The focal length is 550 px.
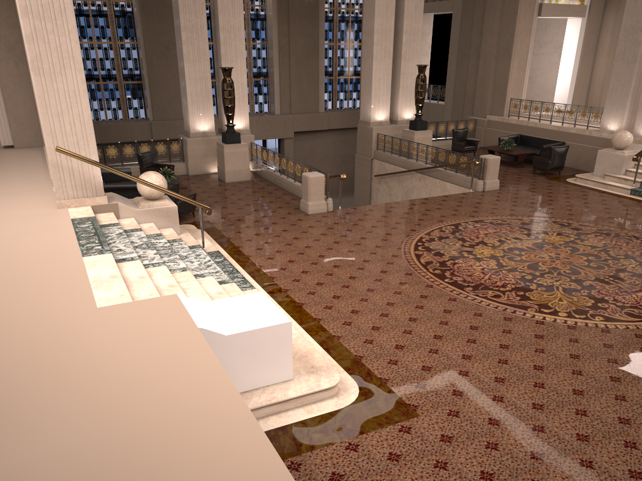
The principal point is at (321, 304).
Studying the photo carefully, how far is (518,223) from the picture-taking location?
11298 millimetres

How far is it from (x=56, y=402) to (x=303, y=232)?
7233 mm

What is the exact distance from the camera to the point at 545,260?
9.31 m

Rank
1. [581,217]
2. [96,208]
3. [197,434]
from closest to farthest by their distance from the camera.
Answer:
1. [197,434]
2. [96,208]
3. [581,217]

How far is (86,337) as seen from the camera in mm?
4772

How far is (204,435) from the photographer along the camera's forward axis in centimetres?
358

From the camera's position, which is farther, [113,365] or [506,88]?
[506,88]

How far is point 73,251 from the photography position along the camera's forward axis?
22.2 feet

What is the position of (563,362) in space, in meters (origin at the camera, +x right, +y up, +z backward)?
(2.76, -0.67, -6.29)

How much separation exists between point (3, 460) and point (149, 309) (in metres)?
2.16

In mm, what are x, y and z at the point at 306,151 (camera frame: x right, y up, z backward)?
(-627, 6760, -24547)

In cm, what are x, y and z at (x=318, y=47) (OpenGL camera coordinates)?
(-9, 1055, -2268)

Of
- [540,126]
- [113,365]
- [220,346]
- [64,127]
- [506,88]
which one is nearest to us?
[113,365]

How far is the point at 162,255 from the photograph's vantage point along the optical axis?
780 cm

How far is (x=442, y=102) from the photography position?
2255 centimetres

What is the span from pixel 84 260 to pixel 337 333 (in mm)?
3151

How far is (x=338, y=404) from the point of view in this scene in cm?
553

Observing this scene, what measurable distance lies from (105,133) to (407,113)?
10.9 m

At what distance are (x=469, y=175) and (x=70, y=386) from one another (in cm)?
1360

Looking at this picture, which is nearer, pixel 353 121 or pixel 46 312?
pixel 46 312

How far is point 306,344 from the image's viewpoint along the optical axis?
634cm

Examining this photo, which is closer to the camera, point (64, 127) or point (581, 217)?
point (64, 127)

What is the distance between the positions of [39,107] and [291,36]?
16.4 m
